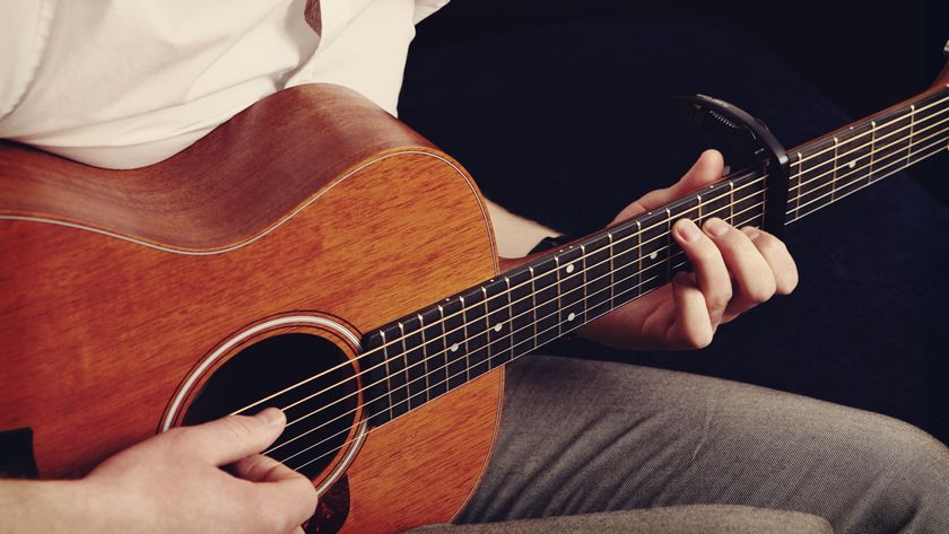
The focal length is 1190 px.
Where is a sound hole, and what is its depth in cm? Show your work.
Pixel: (301, 403)
Opposite edges: (215, 374), (355, 414)
Apparent size = sqrt((355 - 215)^2 + (414 - 374)^2) = 146 px
Actual size ≈ 8.4 cm
Distance = focal length * actual size / apparent size = 1190 * 8.4 / 146 = 68.5 cm
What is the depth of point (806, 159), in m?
0.775
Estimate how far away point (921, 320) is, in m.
0.998
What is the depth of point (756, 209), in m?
0.778
